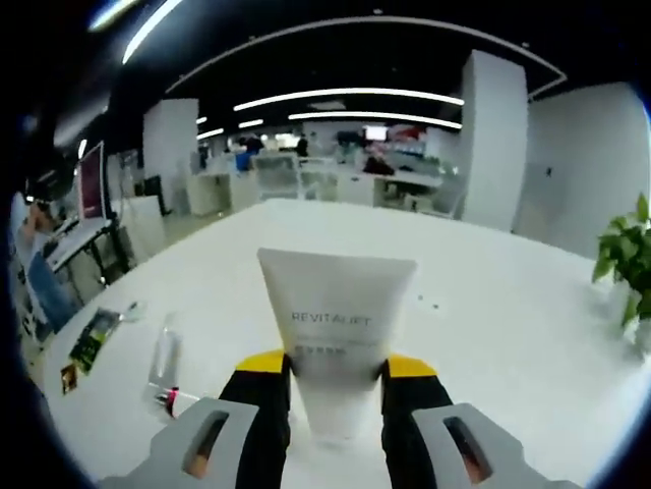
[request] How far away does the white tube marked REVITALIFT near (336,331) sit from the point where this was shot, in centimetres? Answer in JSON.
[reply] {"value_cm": 8}
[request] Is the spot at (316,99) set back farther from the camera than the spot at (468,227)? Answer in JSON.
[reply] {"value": true}
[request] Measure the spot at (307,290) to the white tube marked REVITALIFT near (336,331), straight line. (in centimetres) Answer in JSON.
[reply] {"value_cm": 2}
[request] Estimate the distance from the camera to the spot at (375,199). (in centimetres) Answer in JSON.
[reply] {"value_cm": 223}
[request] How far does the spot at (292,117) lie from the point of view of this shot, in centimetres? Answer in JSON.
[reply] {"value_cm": 393}
